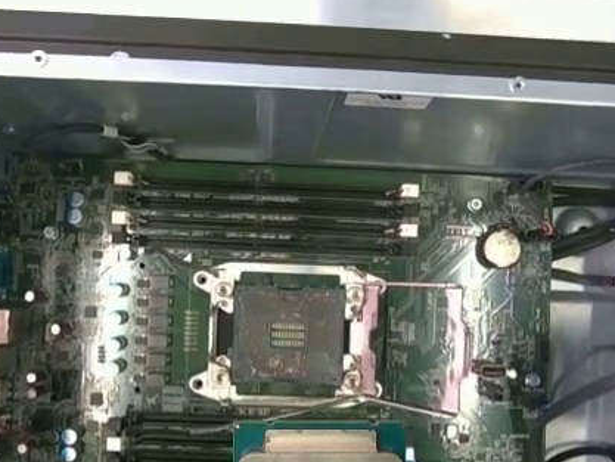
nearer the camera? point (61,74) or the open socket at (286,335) Measured from the camera, the closer of point (61,74) and the open socket at (286,335) is point (61,74).
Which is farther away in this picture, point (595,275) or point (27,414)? Between point (595,275) and point (27,414), the greater distance from the camera belongs to point (595,275).
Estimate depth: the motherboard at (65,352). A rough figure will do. From the viewpoint of this photo, the motherboard at (65,352) is 30 cm away.
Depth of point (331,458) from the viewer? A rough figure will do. The estimated depth of point (331,458) from the camera is 14 cm.
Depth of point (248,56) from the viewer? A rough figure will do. Measured from the camera, point (248,56) is 17 cm away.
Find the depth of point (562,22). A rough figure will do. The z-distance from the camera to point (562,22) is 36 cm.
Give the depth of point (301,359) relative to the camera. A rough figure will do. Point (301,359) is at a depth of 31 cm.
